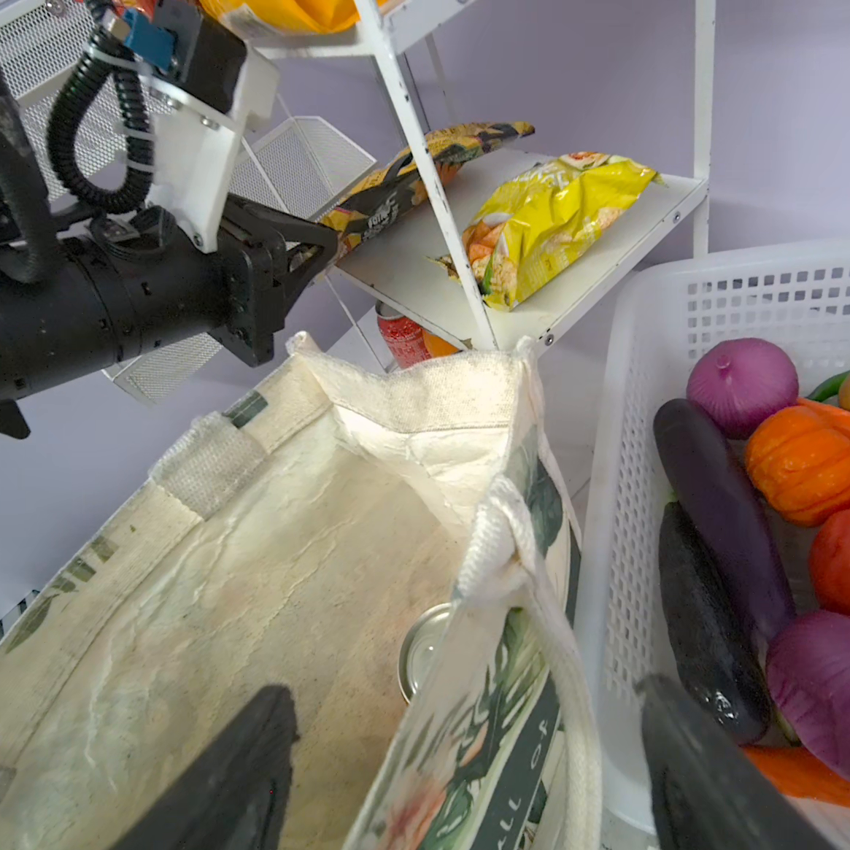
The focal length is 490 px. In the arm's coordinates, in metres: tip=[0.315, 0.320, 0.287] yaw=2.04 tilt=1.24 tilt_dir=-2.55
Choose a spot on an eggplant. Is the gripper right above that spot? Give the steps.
Eggplant: at (719, 670)
Where the gripper would land: (572, 808)
Gap right in the image ~ 0.077 m
Gap up in the image ~ 0.064 m
Image right, in the arm's axes = (cos(yaw), sin(yaw)) = (cos(2.04), sin(2.04)) = (-0.452, 0.892)
Image up, in the arm's axes = (-sin(yaw), cos(yaw)) = (-0.892, -0.452)
Move = gap right * image right + gap up * image up = 0.077 * (-0.452, 0.892) + 0.064 * (-0.892, -0.452) = (-0.092, 0.040) m
Target = tip + move = (0.315, 0.320) + (-0.092, 0.040) = (0.223, 0.360) m
Length of the move = sqrt((-0.092)**2 + 0.040**2) = 0.100 m
Lined up (within 0.02 m)? 0.100 >= 0.02, so no
